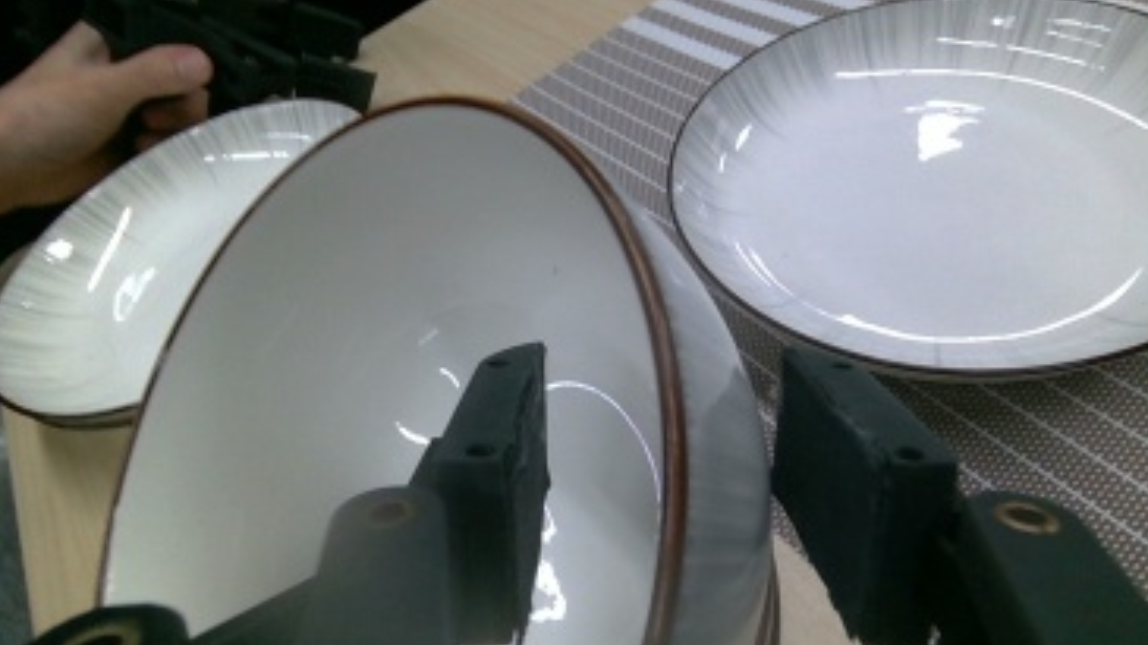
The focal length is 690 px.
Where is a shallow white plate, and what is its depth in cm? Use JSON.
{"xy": [973, 168], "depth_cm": 24.7}
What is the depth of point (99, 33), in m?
0.327
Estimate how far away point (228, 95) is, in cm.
34.1
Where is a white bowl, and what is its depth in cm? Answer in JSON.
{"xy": [83, 316], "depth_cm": 30.5}
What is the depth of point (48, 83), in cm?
31.9
